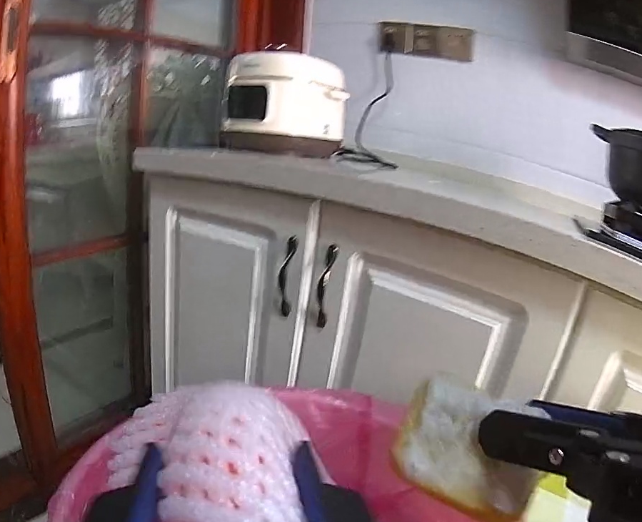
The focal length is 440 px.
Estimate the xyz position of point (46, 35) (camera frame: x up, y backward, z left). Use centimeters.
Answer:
(48.7, -67.6, 50.2)

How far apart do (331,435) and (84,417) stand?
3.246ft

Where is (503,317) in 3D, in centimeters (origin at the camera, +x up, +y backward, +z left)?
(-6.2, -53.1, -23.7)

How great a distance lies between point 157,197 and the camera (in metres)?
0.809

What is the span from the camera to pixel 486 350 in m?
0.546

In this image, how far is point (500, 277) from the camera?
52.3 centimetres

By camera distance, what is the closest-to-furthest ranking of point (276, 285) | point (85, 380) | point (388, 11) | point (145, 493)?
point (145, 493), point (276, 285), point (85, 380), point (388, 11)

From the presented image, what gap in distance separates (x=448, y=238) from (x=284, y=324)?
0.995ft

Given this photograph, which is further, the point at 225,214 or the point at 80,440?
the point at 80,440

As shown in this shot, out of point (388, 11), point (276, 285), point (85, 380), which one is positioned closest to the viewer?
point (276, 285)

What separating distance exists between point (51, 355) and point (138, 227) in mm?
385

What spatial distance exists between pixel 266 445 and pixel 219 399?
0.019m

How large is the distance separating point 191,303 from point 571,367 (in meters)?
0.662

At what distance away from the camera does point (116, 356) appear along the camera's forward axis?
107.7 centimetres

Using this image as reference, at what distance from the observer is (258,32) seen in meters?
1.171

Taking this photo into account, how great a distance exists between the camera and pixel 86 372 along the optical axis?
98.3 centimetres

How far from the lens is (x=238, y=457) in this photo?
0.092m

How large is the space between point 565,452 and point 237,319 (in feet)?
2.236

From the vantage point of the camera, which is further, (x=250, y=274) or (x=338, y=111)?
(x=338, y=111)

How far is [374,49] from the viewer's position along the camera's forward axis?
1.119 m

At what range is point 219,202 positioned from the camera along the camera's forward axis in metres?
0.730

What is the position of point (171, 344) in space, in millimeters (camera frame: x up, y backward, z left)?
(-171, -875, 313)

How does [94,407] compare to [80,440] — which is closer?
[80,440]
